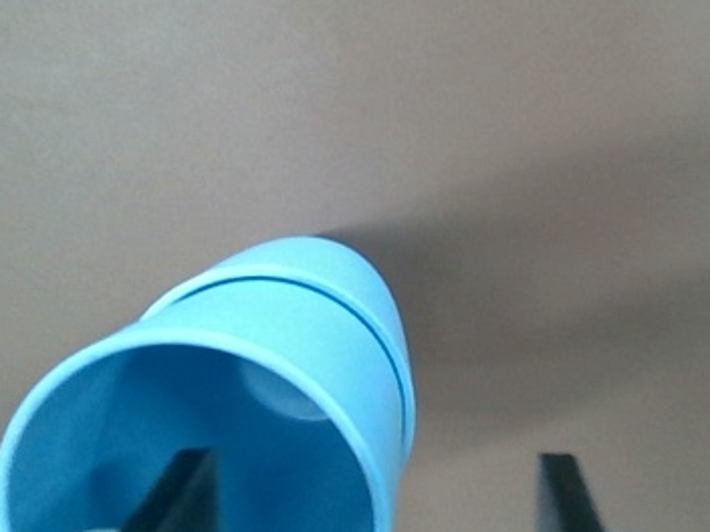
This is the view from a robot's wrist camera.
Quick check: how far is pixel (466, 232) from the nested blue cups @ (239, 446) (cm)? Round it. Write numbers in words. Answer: twelve centimetres
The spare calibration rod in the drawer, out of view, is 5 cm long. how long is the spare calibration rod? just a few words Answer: 5 cm
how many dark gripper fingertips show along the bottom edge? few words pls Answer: two fingertips
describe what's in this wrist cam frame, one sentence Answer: Two light blue cups, one nested inside the other, sit on a plain greyish-brown surface, with dark gripper fingertips at the bottom edge.
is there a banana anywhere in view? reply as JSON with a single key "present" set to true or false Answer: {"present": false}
